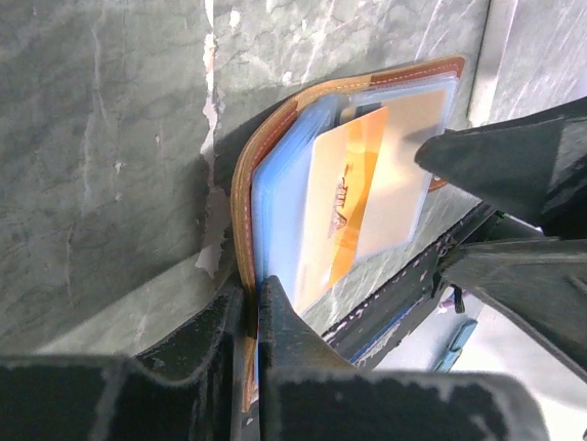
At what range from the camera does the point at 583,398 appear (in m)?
0.852

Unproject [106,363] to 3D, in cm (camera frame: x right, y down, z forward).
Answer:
(-1.5, 1.1, 3.4)

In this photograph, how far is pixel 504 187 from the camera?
0.196 metres

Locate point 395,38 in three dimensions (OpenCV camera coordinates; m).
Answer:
(0.044, -0.078, 0.192)

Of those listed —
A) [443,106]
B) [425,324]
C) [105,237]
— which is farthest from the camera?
[425,324]

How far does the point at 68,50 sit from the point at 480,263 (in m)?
0.125

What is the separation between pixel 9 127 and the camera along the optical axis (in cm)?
9.2

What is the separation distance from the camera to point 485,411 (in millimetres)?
33

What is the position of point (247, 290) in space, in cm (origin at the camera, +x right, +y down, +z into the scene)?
(-1.4, 2.2, 13.7)

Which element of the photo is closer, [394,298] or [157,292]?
[157,292]

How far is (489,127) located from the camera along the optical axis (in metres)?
0.183

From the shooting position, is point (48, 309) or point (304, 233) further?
point (304, 233)

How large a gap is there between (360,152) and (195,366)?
128 mm

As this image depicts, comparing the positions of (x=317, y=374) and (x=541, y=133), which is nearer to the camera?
(x=317, y=374)

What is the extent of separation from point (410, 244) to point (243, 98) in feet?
0.763

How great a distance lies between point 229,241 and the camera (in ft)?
0.550

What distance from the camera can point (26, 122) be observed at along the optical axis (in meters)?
0.094

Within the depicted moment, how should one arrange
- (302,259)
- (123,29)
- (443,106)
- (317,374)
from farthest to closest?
1. (443,106)
2. (302,259)
3. (123,29)
4. (317,374)

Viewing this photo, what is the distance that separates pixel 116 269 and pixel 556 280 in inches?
5.32

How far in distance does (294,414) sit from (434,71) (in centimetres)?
20.8

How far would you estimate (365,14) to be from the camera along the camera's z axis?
16.9cm

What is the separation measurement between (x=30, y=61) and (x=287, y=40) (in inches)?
3.13

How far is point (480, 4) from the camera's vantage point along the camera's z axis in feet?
0.792
